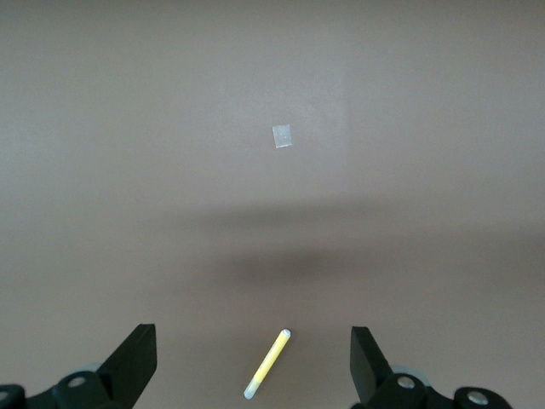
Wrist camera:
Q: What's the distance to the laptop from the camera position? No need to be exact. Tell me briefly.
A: This image doesn't seem to have a laptop in it.
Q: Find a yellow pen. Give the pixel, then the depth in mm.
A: [267, 364], 516 mm
